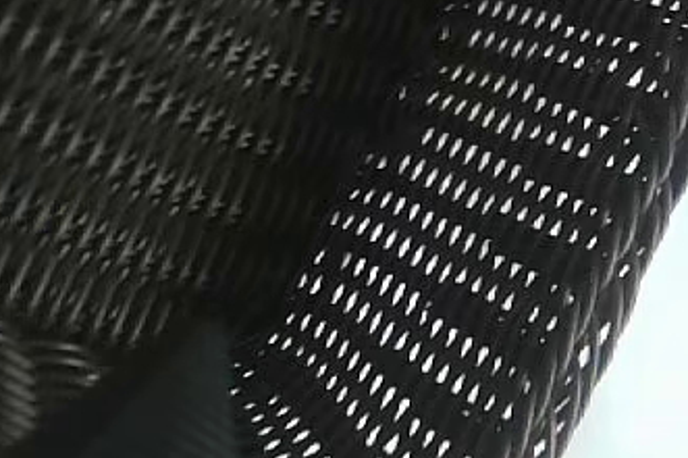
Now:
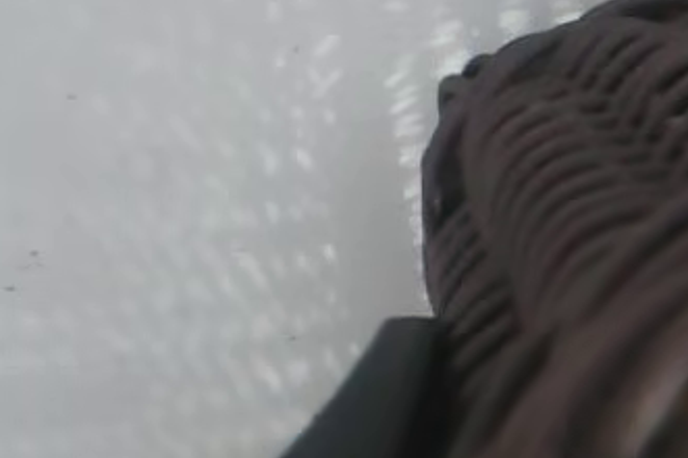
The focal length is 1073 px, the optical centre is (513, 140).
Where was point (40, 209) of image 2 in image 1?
out of view
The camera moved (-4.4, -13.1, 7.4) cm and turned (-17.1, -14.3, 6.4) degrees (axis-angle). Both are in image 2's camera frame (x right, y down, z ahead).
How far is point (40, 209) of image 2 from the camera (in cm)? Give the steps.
Same point in image 1: out of view, so can't triangulate
Depth ≈ 15.8 cm
